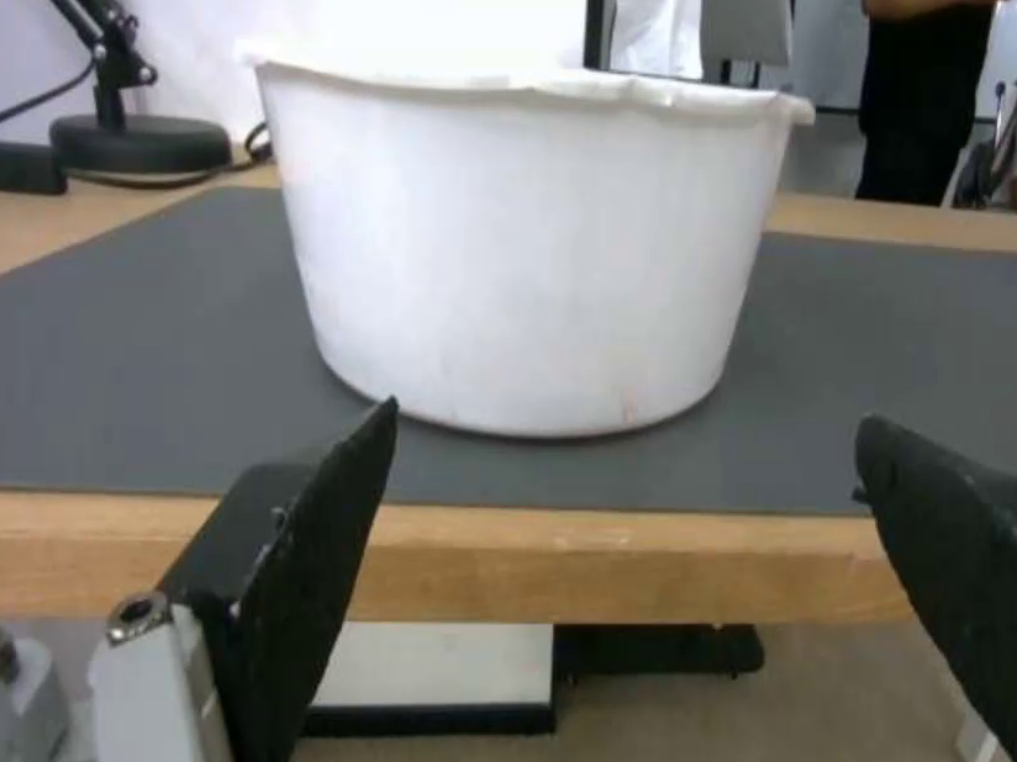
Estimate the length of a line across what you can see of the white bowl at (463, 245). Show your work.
True span: about 17.6 cm
Edges: (292, 230), (749, 270)
Span in pixels = sqrt((749 - 292)^2 + (270 - 230)^2) = 459 px
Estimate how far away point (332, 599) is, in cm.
10.2
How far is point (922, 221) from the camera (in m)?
0.715
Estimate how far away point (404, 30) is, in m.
0.728
